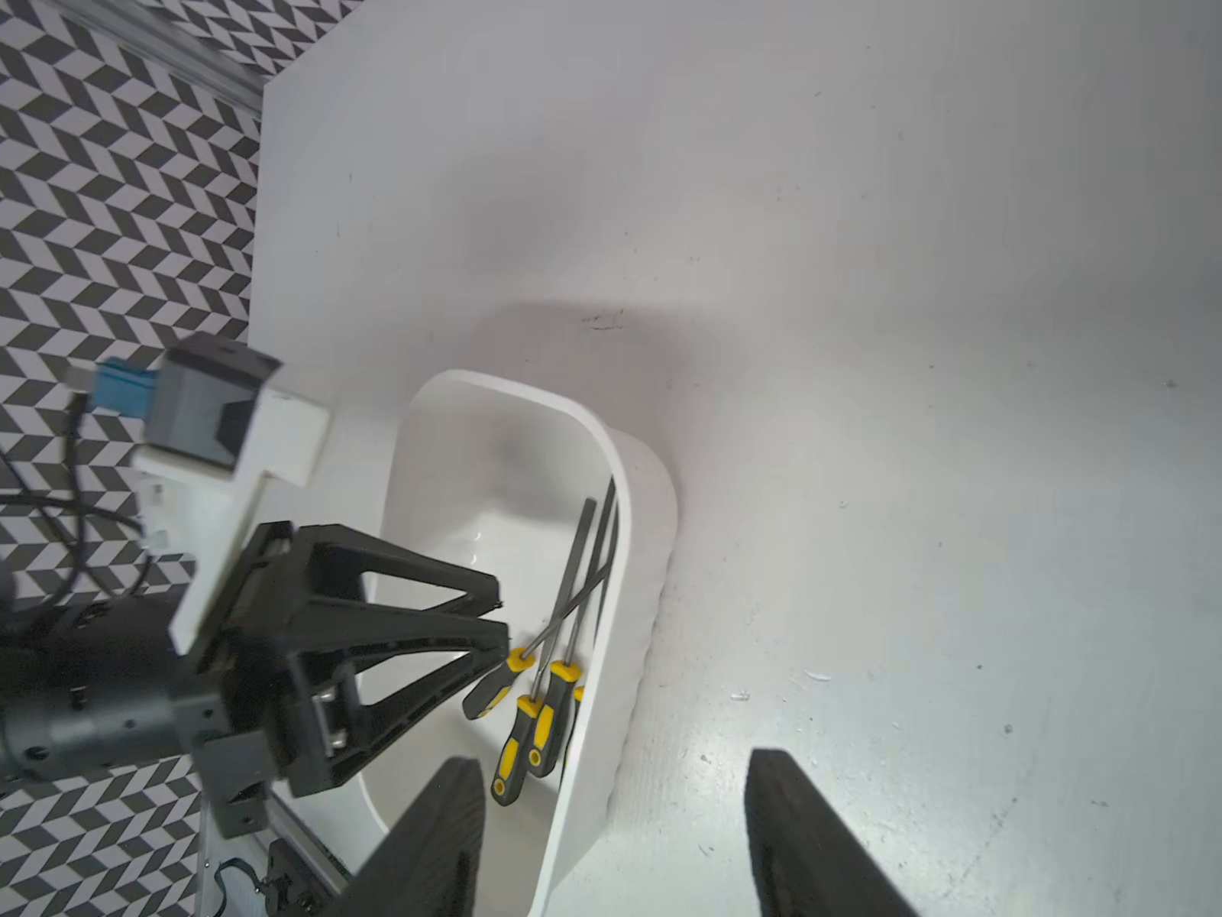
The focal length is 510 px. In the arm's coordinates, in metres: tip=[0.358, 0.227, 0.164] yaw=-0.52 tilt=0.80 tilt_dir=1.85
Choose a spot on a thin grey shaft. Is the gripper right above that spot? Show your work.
Thin grey shaft: at (586, 513)
Going straight down, the gripper lands at: (781, 618)
Gap right in the image ≈ -0.100 m
Gap up in the image ≈ 0.040 m
Image right, in the arm's axes = (cos(yaw), sin(yaw)) = (cos(-0.52), sin(-0.52)) = (0.868, -0.497)
Image up, in the arm's axes = (-sin(yaw), cos(yaw)) = (0.497, 0.868)
Move = gap right · image right + gap up · image up = -0.100 · (0.868, -0.497) + 0.040 · (0.497, 0.868) = (-0.067, 0.084) m
Goal = tip + move = (0.358, 0.227) + (-0.067, 0.084) = (0.291, 0.311) m
Length of the move = √((-0.067)² + 0.084²) = 0.107 m
Lined up (within 0.02 m)? 0.107 ≥ 0.02, so no
